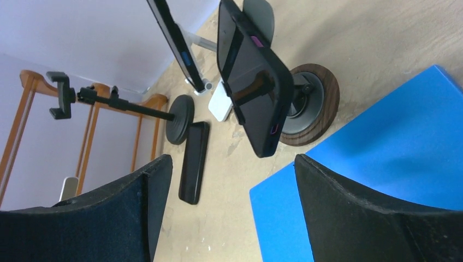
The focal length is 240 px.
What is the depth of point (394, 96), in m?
0.175
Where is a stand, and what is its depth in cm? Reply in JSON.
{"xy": [179, 117], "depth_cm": 49.9}
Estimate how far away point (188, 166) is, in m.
0.442
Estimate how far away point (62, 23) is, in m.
0.570
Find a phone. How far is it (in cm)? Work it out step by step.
Location: (198, 129)
Edges: (187, 202), (200, 121)
Size in the image = sqrt((200 - 187)**2 + (202 - 121)**2) = 82 px
Actual size ~ 14.6 cm
Distance from the camera = focal length * actual size / size in the image = 240 * 14.6 / 82 = 42.7 cm
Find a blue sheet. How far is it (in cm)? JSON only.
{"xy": [394, 150], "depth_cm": 17.4}
